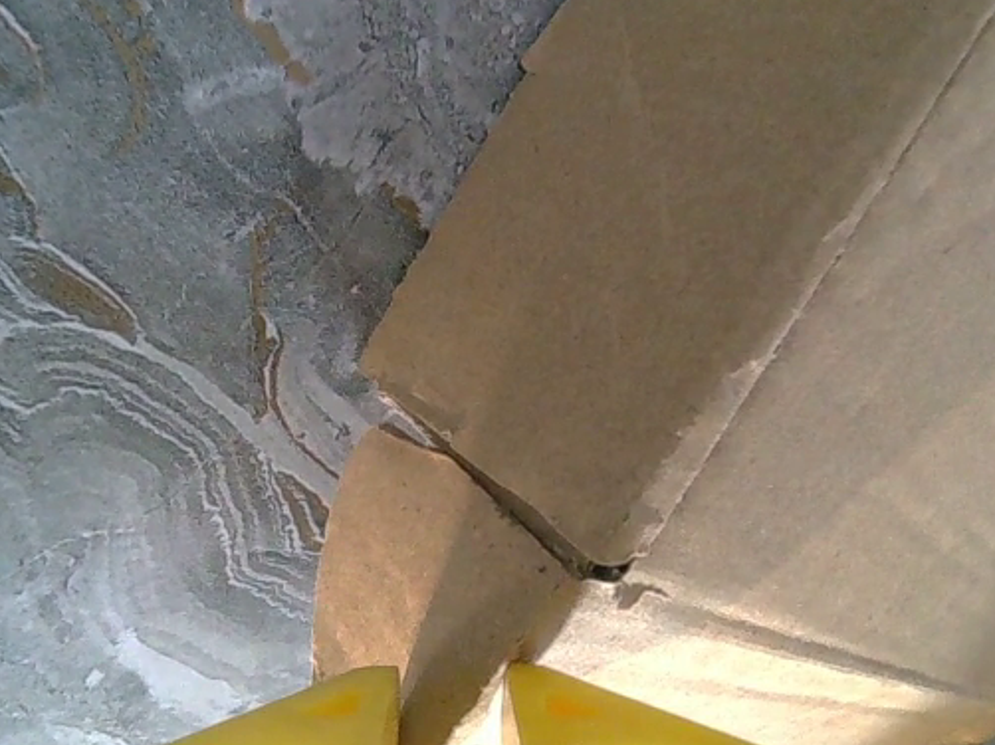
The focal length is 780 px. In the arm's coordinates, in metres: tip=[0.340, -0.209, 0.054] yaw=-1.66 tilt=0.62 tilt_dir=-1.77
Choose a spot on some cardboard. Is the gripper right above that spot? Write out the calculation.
Cardboard: pixel (726, 316)
Going straight down, the gripper lands at: (432, 693)
Gap right in the picture ≈ 0.033 m
Gap up in the picture ≈ 0.044 m
Picture right, in the arm's axes = (cos(yaw), sin(yaw)) = (cos(-1.66), sin(-1.66)) = (-0.089, -0.996)
Picture up, in the arm's axes = (-sin(yaw), cos(yaw)) = (0.996, -0.089)
Move = gap right × picture right + gap up × picture up = 0.033 × (-0.089, -0.996) + 0.044 × (0.996, -0.089) = (0.041, -0.037) m
Target = tip + move = (0.340, -0.209) + (0.041, -0.037) = (0.381, -0.246) m
Distance to move = √(0.041² + (-0.037)²) = 0.055 m
Lined up (within 0.02 m)? 0.055 ≥ 0.02, so no
